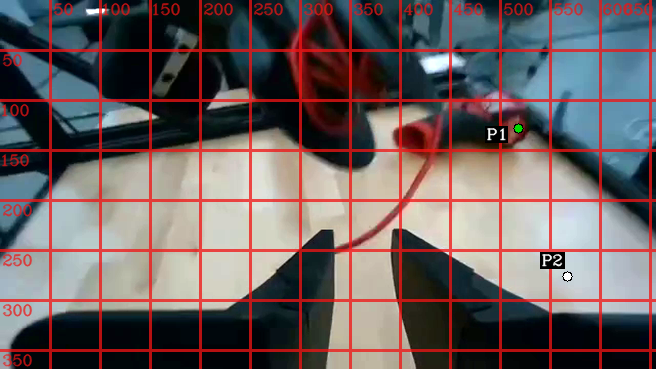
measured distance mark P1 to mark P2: 8.0 inches
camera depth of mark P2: 12.2 inches
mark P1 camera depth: 17.1 inches
